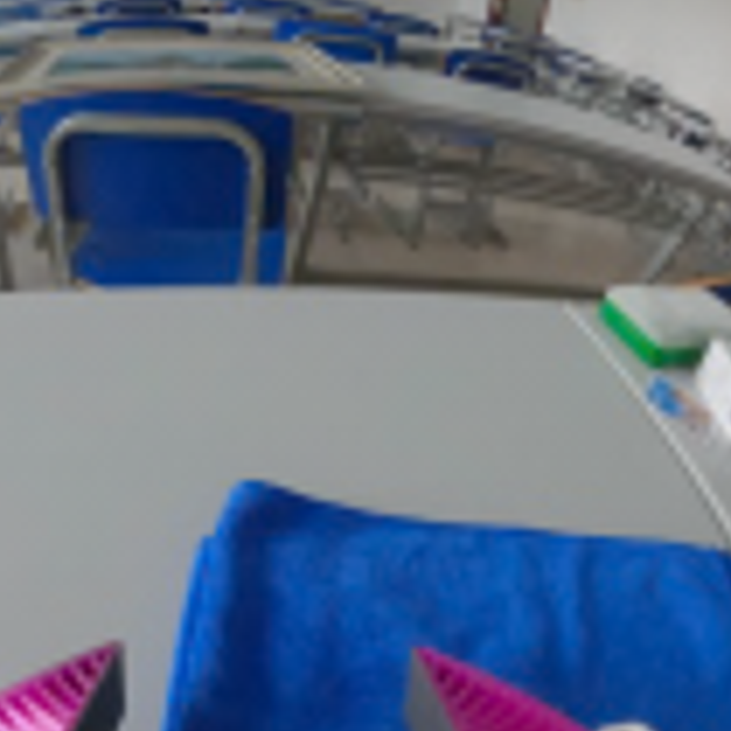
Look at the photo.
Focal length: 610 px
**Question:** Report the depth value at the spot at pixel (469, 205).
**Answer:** About 245.7 cm.

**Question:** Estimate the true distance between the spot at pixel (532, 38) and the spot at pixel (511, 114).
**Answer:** Somewhere around 434.4 cm.

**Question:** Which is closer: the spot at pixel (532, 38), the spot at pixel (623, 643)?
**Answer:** Should be the spot at pixel (623, 643).

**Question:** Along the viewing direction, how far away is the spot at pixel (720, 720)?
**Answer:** The camera is 20.1 cm from the spot at pixel (720, 720).

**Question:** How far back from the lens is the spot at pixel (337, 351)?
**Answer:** 37.1 cm from the camera.

